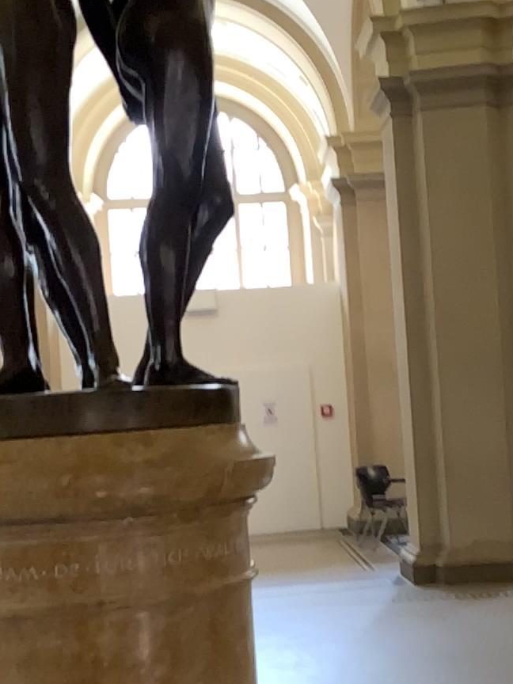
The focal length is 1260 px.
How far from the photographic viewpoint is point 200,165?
185 cm

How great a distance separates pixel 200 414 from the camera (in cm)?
175

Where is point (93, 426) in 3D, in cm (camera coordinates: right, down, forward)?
(-21, 11, 165)

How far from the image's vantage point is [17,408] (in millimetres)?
1686

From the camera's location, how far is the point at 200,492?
5.56 feet

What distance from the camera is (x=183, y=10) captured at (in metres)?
1.81

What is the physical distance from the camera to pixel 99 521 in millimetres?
1626

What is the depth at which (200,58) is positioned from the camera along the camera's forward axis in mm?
1835

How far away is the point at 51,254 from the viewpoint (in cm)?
176

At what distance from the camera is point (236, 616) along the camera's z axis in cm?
177

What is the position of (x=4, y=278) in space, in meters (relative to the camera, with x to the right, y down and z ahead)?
(-0.34, -0.09, 1.77)
